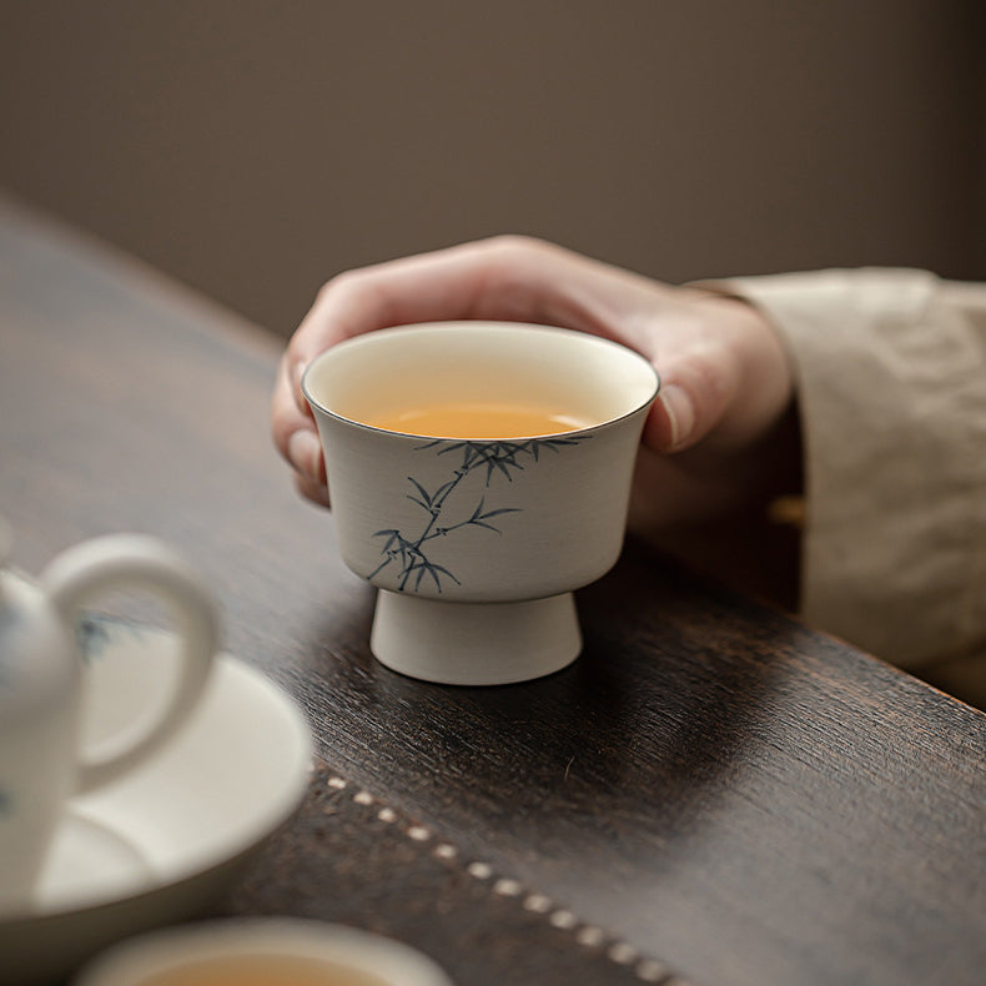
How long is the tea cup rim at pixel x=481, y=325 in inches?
around 2.9 inches
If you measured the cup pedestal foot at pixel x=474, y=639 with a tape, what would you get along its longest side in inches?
around 1.7 inches
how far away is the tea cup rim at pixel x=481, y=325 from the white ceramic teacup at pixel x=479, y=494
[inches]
around 2.6 inches
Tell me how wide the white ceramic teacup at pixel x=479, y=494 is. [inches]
around 2.8 inches
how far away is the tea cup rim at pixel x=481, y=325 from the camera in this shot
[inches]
around 17.0 inches
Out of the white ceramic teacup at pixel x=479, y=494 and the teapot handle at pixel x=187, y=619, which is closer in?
the teapot handle
